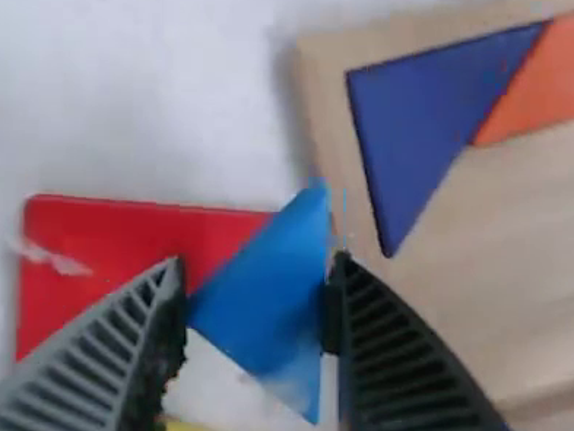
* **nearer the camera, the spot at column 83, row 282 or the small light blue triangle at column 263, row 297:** the small light blue triangle at column 263, row 297
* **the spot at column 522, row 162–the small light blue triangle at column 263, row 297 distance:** 0.09 m
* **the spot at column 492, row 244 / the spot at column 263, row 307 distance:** 0.08 m
